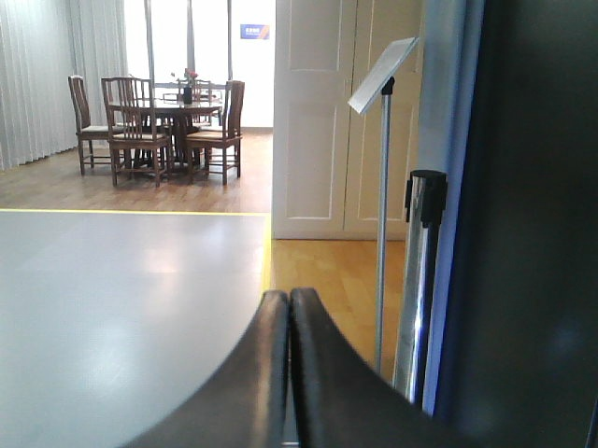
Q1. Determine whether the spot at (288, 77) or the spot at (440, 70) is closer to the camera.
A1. the spot at (440, 70)

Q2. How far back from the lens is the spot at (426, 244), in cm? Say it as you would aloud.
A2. ninety-two centimetres

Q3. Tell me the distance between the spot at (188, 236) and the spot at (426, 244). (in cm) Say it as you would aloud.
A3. two hundred forty-two centimetres

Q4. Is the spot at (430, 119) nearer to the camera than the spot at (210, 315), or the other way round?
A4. the spot at (430, 119)

